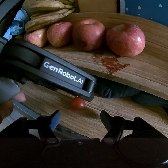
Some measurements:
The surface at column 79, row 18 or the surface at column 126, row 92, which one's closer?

the surface at column 126, row 92

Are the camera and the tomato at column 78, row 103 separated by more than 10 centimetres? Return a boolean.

true

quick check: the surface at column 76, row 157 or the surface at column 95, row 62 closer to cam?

the surface at column 76, row 157

